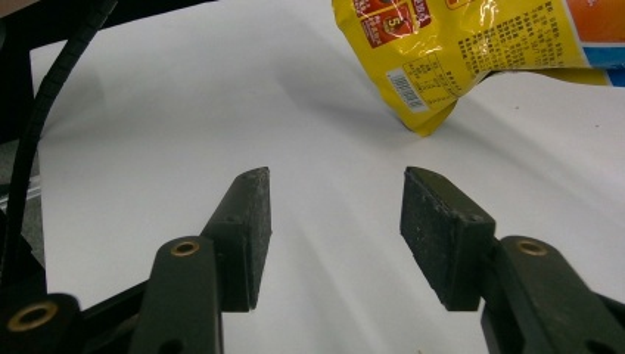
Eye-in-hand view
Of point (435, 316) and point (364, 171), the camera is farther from point (364, 171).
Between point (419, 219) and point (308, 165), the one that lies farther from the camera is point (308, 165).
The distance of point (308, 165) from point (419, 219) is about 0.127 metres.
